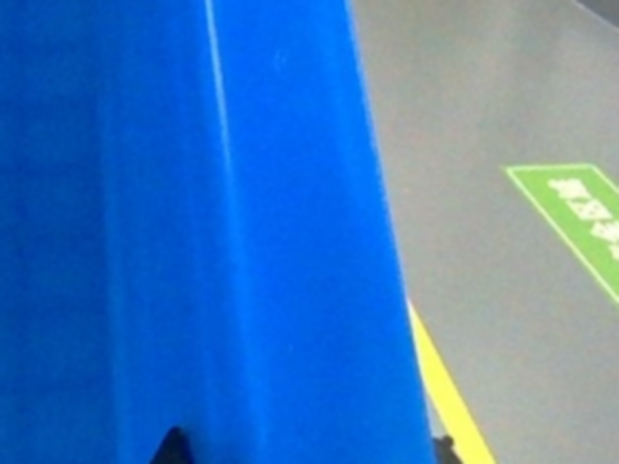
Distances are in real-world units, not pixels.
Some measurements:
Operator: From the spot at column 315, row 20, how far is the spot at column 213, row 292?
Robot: 1.1 inches
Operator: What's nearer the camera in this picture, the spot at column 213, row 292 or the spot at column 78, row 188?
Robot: The spot at column 213, row 292
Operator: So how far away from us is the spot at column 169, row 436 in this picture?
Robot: 3.5 inches
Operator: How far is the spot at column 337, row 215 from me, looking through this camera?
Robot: 3.0 inches
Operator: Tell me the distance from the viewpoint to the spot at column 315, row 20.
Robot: 3.4 inches
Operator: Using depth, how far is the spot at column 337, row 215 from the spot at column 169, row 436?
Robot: 1.2 inches
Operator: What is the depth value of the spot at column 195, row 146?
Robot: 3.4 inches
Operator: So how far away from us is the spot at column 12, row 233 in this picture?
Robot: 8.8 inches
